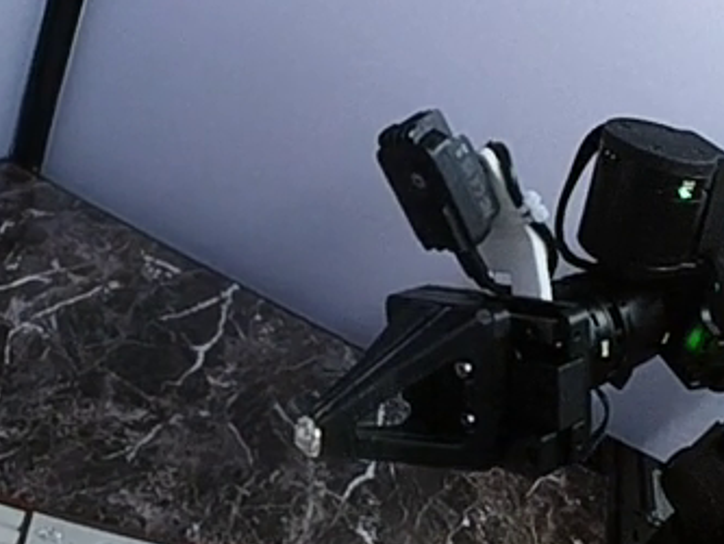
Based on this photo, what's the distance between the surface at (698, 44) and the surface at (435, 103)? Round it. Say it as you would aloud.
twenty-six centimetres
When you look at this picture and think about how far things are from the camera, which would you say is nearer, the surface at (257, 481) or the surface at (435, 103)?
the surface at (257, 481)
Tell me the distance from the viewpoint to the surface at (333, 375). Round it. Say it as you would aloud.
sixty-six centimetres
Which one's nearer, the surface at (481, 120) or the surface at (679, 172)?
the surface at (679, 172)
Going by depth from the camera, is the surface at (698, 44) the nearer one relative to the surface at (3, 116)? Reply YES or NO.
YES
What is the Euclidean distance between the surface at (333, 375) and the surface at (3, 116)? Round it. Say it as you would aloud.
forty-seven centimetres
